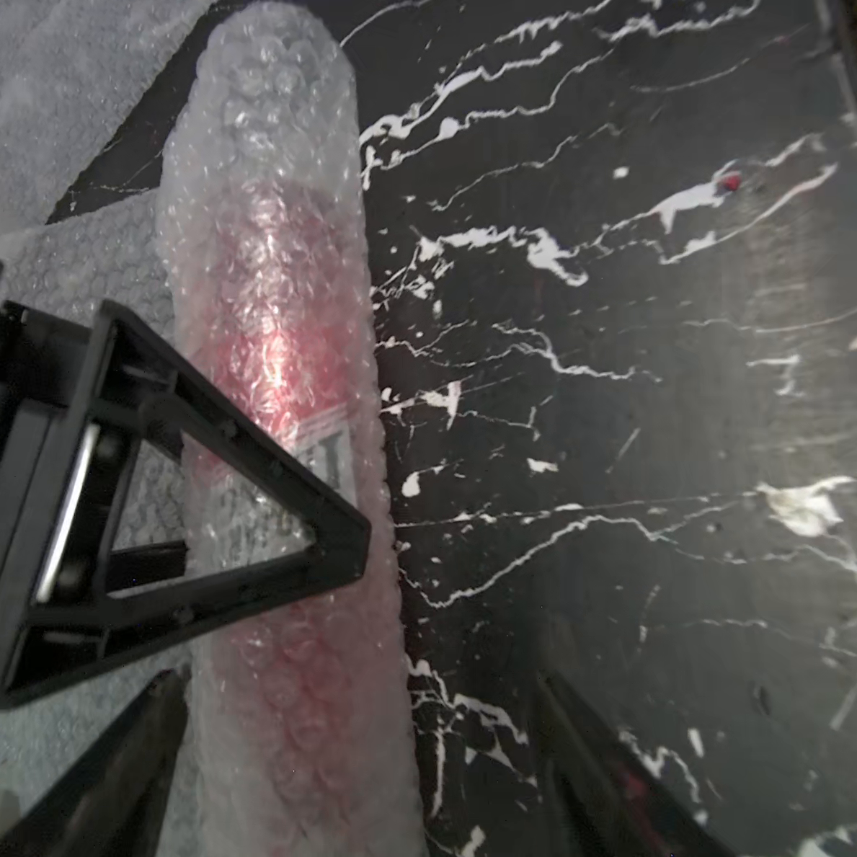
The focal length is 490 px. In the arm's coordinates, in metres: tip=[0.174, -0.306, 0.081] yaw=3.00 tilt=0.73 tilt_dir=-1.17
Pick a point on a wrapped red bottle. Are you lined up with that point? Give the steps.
Wrapped red bottle: at (282, 375)
Going straight down, the gripper lands at: (450, 616)
Gap right in the image ≈ -0.031 m
Gap up in the image ≈ 0.067 m
Image right, in the arm's axes = (cos(yaw), sin(yaw)) = (cos(3.00), sin(3.00)) = (-0.990, 0.141)
Image up, in the arm's axes = (-sin(yaw), cos(yaw)) = (-0.141, -0.990)
Move = gap right × image right + gap up × image up = -0.031 × (-0.990, 0.141) + 0.067 × (-0.141, -0.990) = (0.021, -0.071) m
Target = tip + move = (0.174, -0.306) + (0.021, -0.071) = (0.195, -0.377) m
Distance to move = √(0.021² + (-0.071)²) = 0.074 m
Lined up (within 0.02 m)? 0.074 ≥ 0.02, so no
